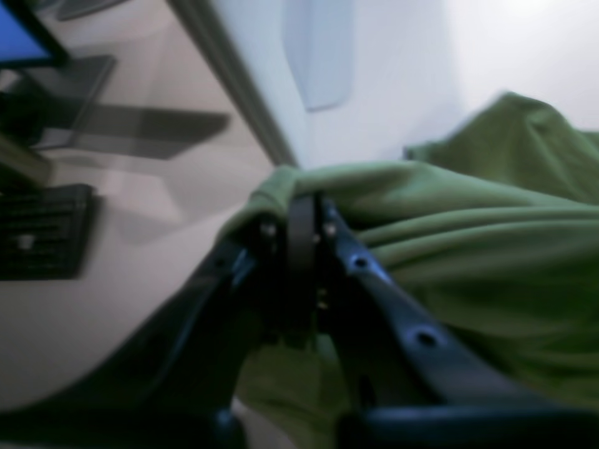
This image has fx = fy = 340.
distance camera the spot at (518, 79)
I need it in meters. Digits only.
0.330
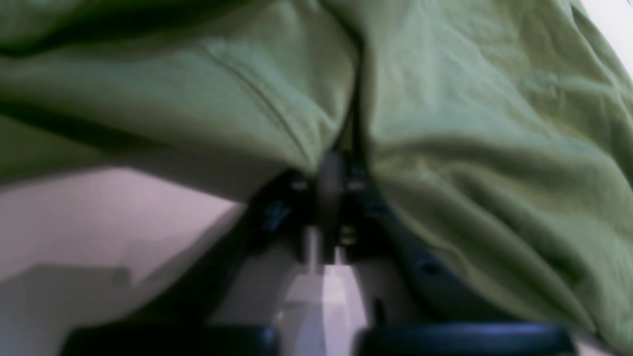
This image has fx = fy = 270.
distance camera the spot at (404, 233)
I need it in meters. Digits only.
0.074
